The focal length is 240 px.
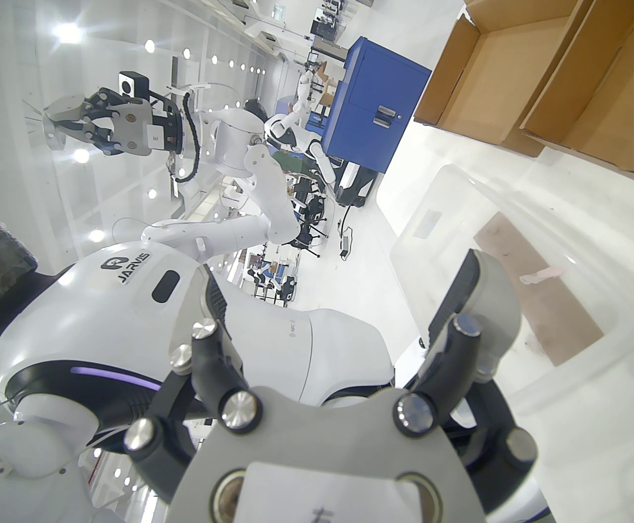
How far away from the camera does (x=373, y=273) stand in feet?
7.36

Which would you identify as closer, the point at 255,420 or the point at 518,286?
the point at 255,420

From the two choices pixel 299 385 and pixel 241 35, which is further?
pixel 241 35

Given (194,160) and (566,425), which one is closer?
(566,425)

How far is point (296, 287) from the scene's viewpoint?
4.48 m

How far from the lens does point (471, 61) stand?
495mm

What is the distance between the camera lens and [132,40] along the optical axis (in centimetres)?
293.8

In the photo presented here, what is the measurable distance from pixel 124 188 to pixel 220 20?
4.02m

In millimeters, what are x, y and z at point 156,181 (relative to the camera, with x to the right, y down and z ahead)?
(-3285, -1339, 4339)

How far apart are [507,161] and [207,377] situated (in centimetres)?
47.8

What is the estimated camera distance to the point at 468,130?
1.513 ft

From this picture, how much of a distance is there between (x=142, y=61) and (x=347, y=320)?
496.8 cm

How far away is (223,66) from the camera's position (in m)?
5.12

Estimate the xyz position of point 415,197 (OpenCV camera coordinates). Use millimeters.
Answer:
(217, -129, 579)

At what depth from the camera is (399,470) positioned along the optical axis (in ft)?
0.16

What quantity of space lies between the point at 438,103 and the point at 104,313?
29.52 inches

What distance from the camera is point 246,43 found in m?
5.53
